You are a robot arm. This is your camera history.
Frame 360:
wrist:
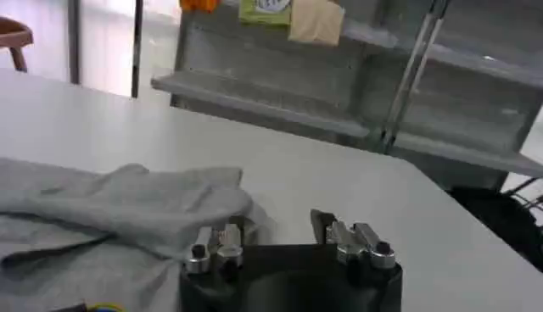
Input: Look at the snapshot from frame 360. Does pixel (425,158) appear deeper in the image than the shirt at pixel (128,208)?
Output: Yep
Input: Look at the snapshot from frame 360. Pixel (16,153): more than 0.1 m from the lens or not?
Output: Yep
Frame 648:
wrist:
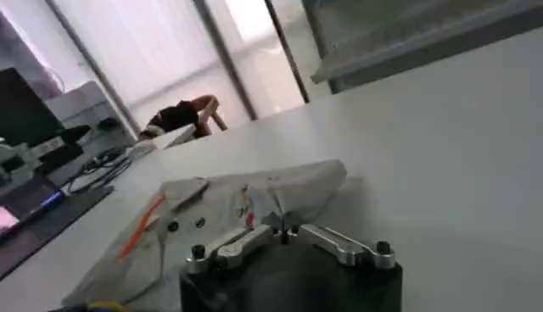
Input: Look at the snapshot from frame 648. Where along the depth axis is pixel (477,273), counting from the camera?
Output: About 0.174 m
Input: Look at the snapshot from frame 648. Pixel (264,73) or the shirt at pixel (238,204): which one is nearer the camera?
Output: The shirt at pixel (238,204)
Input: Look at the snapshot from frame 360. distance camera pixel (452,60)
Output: About 1.089 m
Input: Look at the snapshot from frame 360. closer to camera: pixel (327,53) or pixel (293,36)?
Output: Pixel (293,36)
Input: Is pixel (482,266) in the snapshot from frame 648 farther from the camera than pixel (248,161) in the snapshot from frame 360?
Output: Nope
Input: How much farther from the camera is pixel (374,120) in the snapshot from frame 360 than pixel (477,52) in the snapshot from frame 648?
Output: 0.696 m
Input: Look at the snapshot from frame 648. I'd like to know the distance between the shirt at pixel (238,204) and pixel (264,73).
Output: About 1.637 m
